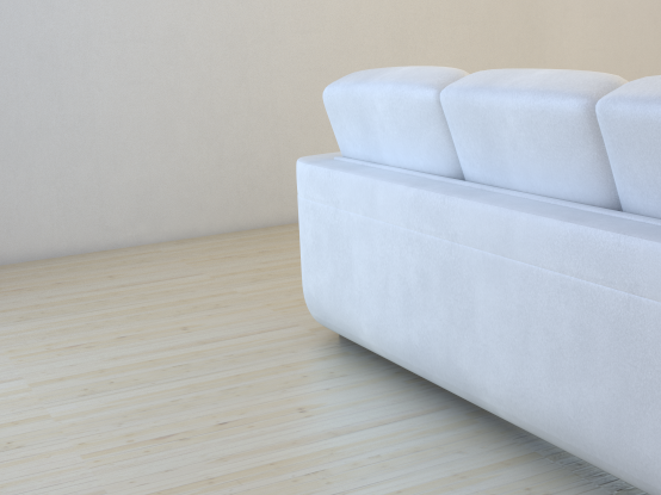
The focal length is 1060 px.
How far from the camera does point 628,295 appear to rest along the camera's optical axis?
2013 mm

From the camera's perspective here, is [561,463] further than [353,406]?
No

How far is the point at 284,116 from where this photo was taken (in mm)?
5166

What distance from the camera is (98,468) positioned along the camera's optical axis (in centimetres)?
249

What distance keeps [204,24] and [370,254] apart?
2366mm

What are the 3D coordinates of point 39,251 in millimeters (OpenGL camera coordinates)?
(-1295, -14, -4732)

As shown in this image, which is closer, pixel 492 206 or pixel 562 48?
pixel 492 206

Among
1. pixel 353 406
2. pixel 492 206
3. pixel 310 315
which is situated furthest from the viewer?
pixel 310 315

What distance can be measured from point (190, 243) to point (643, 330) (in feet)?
10.4

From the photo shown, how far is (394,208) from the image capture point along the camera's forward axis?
9.03ft

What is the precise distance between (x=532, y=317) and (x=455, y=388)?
433 mm

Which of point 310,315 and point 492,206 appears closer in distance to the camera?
point 492,206

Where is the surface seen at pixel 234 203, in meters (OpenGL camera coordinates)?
(-0.47, 0.21, -5.12)

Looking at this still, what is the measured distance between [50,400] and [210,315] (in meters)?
0.86

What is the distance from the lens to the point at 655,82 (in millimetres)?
2052

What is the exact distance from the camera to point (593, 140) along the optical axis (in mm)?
2184

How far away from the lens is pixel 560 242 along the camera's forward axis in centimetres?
217

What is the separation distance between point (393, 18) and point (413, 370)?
292 cm

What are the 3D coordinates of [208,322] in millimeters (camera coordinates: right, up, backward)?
(-415, -253, -3620)

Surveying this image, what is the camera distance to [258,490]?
91.6 inches

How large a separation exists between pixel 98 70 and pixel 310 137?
3.66ft

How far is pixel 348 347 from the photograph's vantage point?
129 inches

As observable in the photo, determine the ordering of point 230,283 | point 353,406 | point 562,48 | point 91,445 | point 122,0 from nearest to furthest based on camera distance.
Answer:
1. point 91,445
2. point 353,406
3. point 230,283
4. point 122,0
5. point 562,48
